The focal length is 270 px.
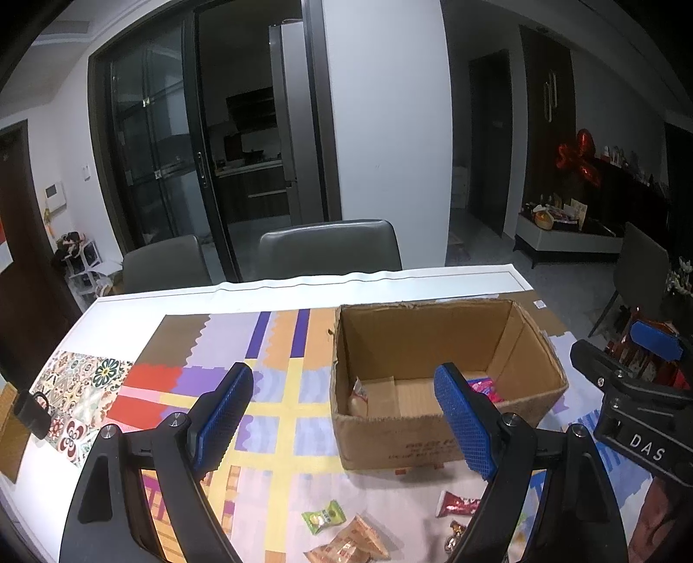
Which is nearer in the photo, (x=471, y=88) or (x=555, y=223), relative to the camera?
(x=555, y=223)

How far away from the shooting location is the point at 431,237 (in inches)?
56.46

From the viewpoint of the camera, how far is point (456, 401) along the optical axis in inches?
3.47

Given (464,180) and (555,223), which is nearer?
(555,223)

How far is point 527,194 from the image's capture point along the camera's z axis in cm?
192.1

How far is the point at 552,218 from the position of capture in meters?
1.676

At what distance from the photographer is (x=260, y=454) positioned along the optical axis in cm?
30.4

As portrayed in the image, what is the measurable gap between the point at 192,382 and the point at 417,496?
1.338ft

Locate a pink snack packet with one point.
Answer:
[485,386]

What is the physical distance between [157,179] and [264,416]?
5.397 ft

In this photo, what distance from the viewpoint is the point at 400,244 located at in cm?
145.7

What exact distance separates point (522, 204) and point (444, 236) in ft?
4.465

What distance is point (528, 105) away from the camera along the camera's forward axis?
1447mm

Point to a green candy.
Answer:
[323,518]

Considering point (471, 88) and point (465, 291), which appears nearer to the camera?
point (465, 291)

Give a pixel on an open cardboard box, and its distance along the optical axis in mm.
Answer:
[438, 429], 200 mm

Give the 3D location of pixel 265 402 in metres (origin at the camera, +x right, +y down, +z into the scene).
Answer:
(-0.121, 0.167, 0.377)

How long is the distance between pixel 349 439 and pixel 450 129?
1400mm

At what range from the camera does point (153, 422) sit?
1.090 ft

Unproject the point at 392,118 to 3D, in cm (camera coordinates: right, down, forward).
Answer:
(23.8, -84.5, 106.0)

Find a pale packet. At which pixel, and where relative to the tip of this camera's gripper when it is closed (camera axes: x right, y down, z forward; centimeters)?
(361, 396), offset (2.4, 10.3, 20.7)

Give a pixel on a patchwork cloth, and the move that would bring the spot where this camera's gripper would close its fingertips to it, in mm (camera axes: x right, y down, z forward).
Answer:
(277, 399), offset (-101, 128, 252)

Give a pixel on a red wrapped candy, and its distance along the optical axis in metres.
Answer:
(457, 506), 0.209 metres
